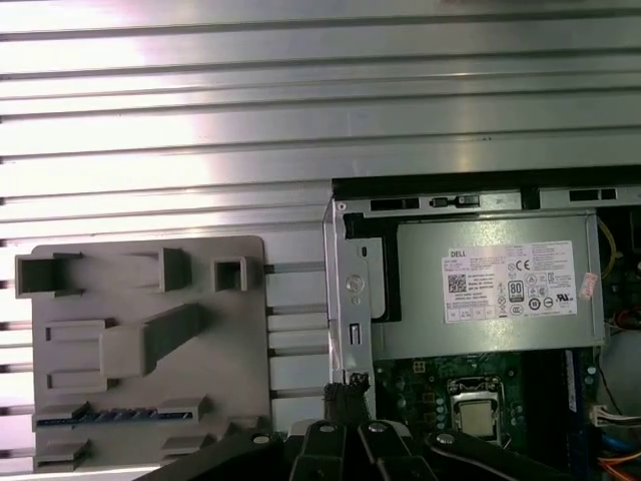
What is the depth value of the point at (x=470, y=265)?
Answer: Around 8.9 inches.
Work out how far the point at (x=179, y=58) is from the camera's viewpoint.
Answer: Around 15.2 inches.
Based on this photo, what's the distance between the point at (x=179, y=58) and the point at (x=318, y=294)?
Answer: Around 10.5 inches.
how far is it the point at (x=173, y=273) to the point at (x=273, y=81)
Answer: Around 8.1 inches.
